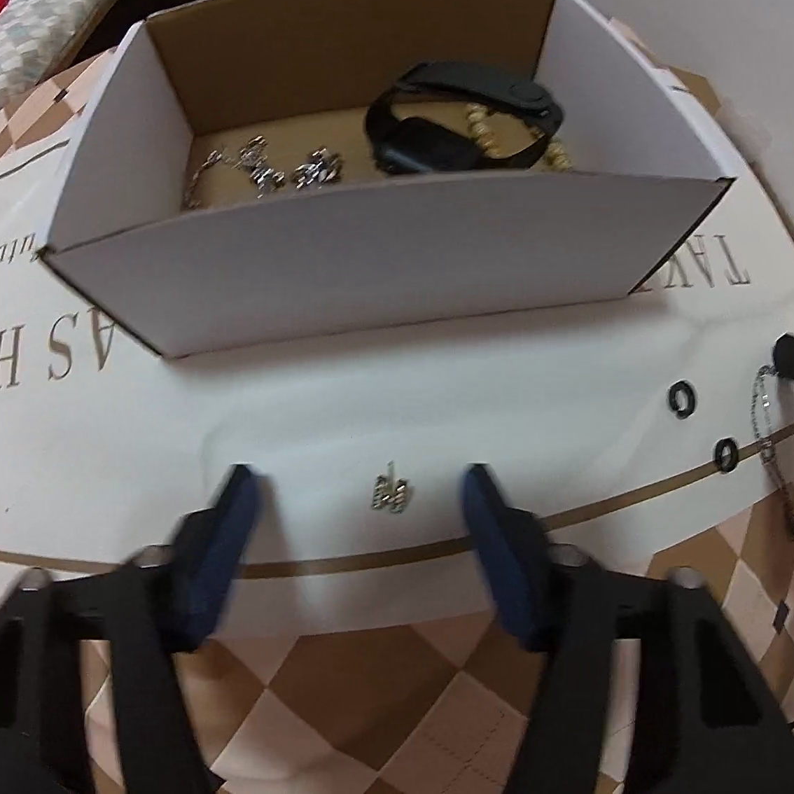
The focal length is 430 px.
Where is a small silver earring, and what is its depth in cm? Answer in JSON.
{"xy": [390, 491], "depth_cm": 12.5}
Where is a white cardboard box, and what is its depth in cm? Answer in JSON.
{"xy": [342, 261], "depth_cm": 10.1}
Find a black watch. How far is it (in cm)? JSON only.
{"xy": [437, 143], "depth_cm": 15.0}
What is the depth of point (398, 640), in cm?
11.0
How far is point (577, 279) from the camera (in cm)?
12.5
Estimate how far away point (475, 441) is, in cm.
12.9
